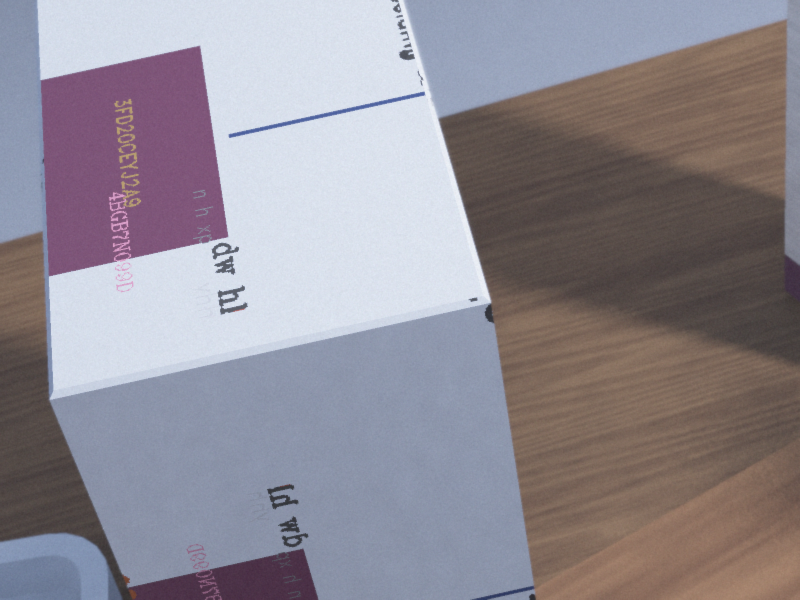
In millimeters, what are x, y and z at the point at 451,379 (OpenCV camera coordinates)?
(7, 11, 255)

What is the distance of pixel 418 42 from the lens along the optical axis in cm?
167.9

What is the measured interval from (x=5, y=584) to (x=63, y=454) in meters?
0.05

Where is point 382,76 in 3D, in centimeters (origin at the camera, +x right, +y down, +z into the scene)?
(-0.3, -3.4, 28.2)

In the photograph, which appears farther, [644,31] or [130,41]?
[644,31]

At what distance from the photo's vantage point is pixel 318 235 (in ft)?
0.85

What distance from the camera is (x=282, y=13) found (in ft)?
0.97

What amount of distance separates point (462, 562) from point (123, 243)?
0.07 metres

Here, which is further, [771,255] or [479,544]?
[771,255]

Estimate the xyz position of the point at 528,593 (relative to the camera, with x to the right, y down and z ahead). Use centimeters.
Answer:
(2.0, 4.7, 29.2)

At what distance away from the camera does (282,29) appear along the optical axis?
29.4 centimetres

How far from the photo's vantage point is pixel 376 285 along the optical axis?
250 millimetres

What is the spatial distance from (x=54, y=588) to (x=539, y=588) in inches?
4.91

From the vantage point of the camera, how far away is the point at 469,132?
0.58m

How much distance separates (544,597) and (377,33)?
20.4 cm

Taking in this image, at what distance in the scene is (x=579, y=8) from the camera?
1680mm

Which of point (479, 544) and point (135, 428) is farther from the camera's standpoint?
point (479, 544)

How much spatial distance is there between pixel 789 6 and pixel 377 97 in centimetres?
19.6

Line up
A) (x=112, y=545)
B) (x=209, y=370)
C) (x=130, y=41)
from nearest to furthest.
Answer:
(x=209, y=370), (x=112, y=545), (x=130, y=41)

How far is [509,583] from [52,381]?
0.277ft

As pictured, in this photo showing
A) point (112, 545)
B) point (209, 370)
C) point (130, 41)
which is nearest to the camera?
point (209, 370)

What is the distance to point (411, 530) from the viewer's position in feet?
0.91

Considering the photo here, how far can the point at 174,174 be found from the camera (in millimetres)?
272
